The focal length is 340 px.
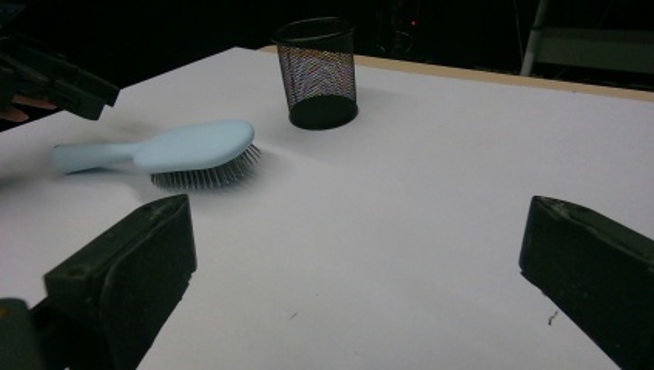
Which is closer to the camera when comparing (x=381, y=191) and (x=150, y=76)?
(x=381, y=191)

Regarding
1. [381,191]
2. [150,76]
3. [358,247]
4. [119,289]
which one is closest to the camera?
[119,289]

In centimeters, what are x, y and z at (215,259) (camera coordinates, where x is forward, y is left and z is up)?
(23.9, 7.9, -5.4)

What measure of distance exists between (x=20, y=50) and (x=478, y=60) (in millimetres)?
1734

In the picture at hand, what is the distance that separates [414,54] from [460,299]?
6.507ft

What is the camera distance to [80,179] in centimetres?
34.5

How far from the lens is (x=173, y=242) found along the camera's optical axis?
75mm

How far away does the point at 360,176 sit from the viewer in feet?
0.976

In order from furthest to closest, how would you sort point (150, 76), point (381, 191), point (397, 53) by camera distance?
1. point (397, 53)
2. point (150, 76)
3. point (381, 191)

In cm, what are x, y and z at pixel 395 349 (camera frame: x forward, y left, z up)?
(17.5, -3.6, -8.7)

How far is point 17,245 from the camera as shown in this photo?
273mm

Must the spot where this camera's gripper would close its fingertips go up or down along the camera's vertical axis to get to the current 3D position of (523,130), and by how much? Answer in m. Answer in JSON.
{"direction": "up", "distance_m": 0.060}

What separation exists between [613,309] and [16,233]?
391mm

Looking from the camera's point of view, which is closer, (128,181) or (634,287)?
(634,287)

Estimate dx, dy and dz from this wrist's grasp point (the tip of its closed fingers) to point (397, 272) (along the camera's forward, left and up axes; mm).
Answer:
(101, -36, -50)

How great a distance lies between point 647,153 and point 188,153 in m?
0.382

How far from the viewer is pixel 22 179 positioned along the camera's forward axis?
0.358m

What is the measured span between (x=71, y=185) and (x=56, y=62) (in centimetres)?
12.3

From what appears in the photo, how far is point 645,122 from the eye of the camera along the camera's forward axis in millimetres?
312

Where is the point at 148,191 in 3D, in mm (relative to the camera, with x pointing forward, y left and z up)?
(314, 167, -7)

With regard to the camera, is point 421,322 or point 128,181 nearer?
point 421,322

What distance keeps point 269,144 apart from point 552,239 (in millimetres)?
311

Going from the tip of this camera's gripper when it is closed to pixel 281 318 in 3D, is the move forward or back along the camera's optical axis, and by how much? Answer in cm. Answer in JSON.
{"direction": "forward", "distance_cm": 8.4}

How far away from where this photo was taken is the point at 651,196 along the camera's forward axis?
0.240 m

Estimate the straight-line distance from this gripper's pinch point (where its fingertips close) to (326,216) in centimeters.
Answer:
15.1

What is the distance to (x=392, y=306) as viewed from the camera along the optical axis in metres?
0.195

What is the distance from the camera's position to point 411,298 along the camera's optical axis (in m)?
0.198
